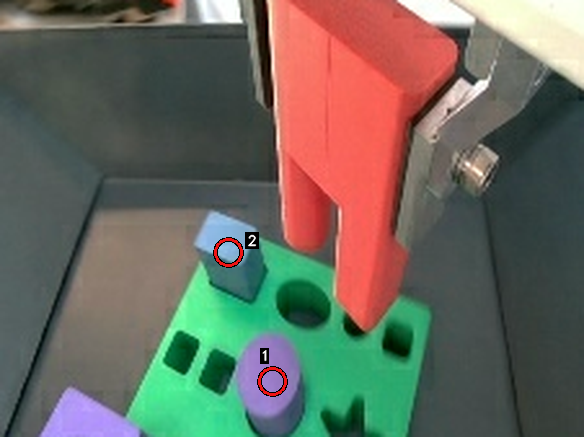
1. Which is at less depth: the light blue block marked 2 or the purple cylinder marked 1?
The nearer one is the purple cylinder.
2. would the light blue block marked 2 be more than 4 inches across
No
